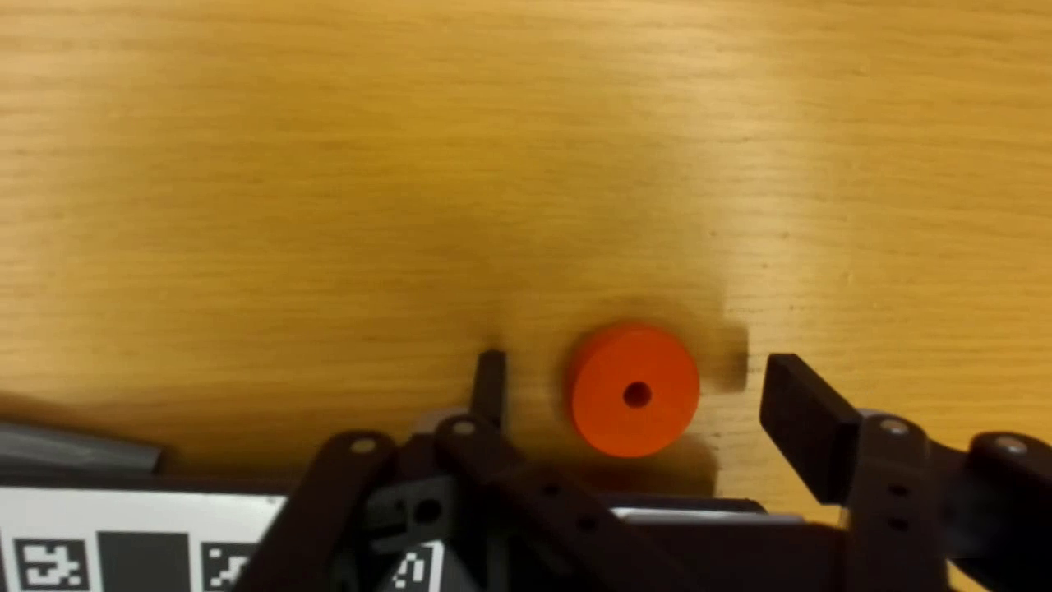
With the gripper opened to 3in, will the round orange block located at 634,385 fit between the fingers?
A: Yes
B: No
A

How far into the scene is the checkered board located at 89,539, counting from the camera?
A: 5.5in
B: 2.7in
A

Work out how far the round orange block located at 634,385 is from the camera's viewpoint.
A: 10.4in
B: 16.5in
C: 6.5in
C

